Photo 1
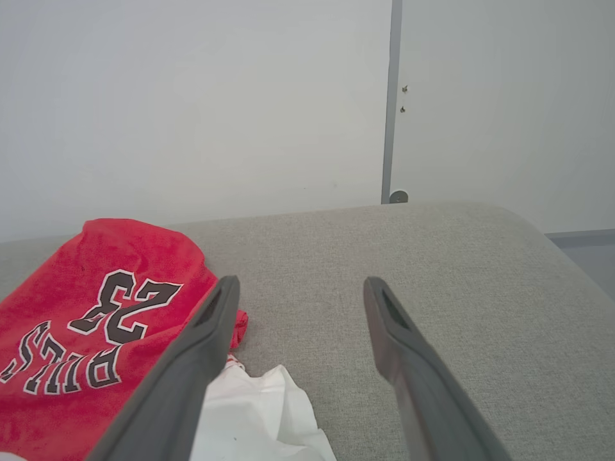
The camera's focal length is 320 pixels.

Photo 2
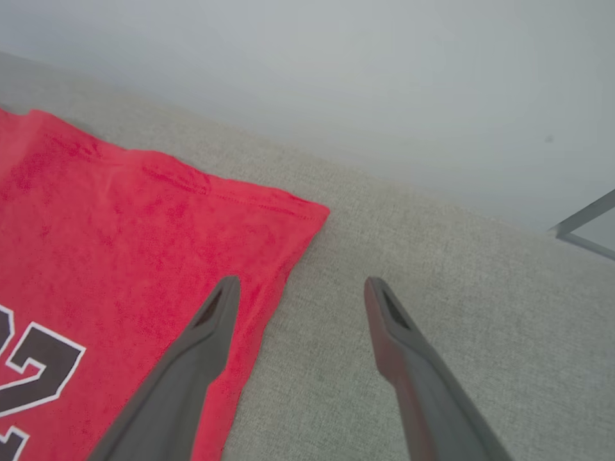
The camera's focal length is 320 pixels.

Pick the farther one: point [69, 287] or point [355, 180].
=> Point [355, 180].
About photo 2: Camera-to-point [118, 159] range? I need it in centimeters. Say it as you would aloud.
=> Twenty-six centimetres.
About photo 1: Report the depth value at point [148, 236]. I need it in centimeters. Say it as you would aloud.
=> Thirty-six centimetres.
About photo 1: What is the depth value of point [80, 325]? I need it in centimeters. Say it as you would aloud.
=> Thirty centimetres.
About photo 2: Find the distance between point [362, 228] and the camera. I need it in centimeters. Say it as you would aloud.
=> Twenty-five centimetres.
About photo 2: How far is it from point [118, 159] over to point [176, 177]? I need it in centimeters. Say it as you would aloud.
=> Six centimetres.
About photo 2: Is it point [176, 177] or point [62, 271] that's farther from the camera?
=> Point [176, 177].
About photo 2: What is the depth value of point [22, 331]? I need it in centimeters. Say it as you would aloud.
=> Nineteen centimetres.
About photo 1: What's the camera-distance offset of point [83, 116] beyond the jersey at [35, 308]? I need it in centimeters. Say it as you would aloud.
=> Twenty-four centimetres.
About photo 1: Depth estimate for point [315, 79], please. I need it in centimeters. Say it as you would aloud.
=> Fifty-six centimetres.
